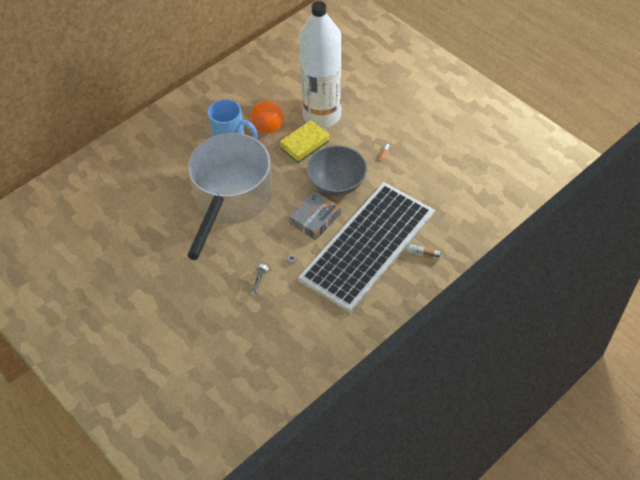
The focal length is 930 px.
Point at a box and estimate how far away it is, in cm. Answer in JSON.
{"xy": [315, 215], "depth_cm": 190.5}
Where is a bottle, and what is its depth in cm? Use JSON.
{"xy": [320, 68], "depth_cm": 193.6}
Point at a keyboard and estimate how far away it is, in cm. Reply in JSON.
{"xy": [366, 247], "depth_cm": 186.9}
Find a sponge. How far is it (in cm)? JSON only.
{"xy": [304, 141], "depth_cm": 202.7}
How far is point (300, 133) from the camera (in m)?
2.041
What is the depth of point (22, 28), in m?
1.808
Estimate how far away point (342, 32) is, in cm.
226.6
